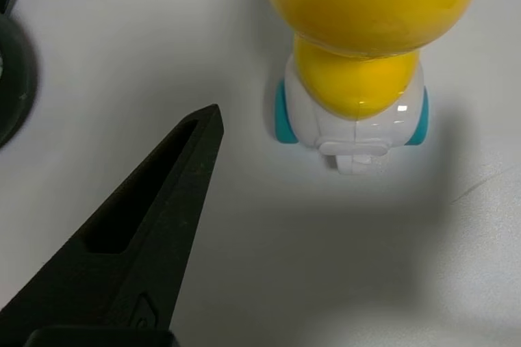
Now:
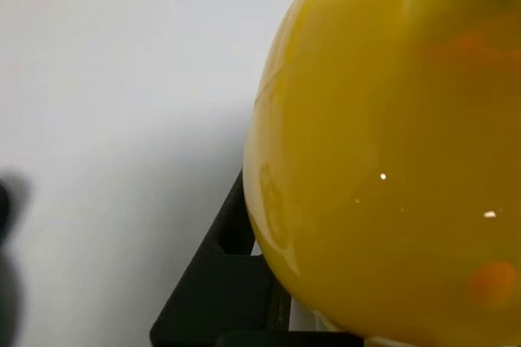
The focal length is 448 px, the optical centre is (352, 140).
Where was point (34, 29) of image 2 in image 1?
out of view
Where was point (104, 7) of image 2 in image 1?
out of view
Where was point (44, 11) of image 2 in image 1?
out of view
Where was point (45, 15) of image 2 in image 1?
out of view
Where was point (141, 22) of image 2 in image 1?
out of view
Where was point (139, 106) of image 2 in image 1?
out of view
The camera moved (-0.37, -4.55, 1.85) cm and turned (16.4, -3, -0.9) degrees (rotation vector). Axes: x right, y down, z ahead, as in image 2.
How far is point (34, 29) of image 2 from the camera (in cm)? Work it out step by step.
In image 1: out of view, so can't triangulate
Depth: about 24.1 cm
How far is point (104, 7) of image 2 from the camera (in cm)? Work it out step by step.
In image 1: out of view, so can't triangulate
Depth: about 25.1 cm
